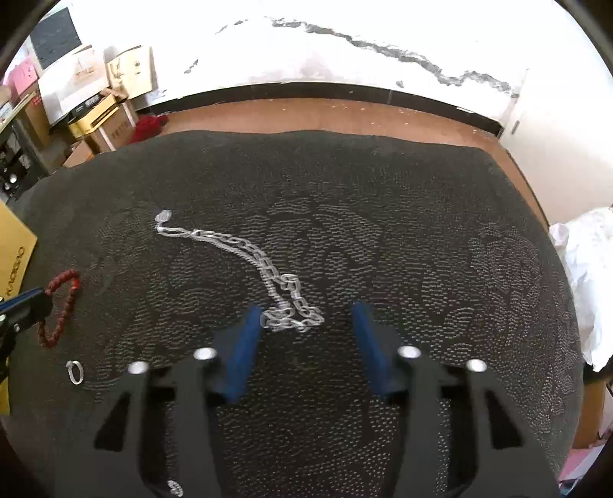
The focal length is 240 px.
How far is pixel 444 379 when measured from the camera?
60mm

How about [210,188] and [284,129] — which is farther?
[284,129]

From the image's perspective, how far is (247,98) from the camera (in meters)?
1.155

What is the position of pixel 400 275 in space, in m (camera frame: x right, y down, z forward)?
(0.056, 0.015, 0.135)

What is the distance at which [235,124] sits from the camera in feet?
3.388

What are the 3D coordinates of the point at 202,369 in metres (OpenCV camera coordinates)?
(-0.035, 0.039, 0.065)

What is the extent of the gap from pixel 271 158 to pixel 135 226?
0.133 m

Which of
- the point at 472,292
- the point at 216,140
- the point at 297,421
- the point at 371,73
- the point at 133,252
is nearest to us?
the point at 297,421

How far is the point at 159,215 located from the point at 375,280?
17.1 cm

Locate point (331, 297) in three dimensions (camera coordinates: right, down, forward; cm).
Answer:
(1.3, 2.6, 13.0)

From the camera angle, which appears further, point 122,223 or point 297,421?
point 122,223

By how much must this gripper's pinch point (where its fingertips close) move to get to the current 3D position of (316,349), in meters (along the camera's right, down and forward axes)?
(0.003, 0.015, -0.013)

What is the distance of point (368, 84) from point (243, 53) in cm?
71.3

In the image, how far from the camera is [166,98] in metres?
1.102

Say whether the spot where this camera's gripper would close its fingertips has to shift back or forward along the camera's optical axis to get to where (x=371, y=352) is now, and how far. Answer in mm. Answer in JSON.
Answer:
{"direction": "back", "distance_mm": 48}

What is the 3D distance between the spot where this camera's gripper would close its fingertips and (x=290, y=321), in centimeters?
1.2

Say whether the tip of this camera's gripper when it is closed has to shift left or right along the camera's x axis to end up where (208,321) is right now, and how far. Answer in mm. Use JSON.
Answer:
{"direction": "left", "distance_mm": 59}

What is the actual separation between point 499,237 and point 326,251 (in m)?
0.149

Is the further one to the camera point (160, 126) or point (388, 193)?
point (160, 126)

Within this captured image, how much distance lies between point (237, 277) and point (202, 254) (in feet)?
0.105

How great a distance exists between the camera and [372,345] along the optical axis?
0.270 feet

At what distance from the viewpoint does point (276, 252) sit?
0.475 feet

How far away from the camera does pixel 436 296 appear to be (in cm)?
12.8

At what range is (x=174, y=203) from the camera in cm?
16.9

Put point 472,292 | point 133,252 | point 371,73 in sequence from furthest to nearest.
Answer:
1. point 371,73
2. point 133,252
3. point 472,292

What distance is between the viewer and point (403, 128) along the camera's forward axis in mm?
991

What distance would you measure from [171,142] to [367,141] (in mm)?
219
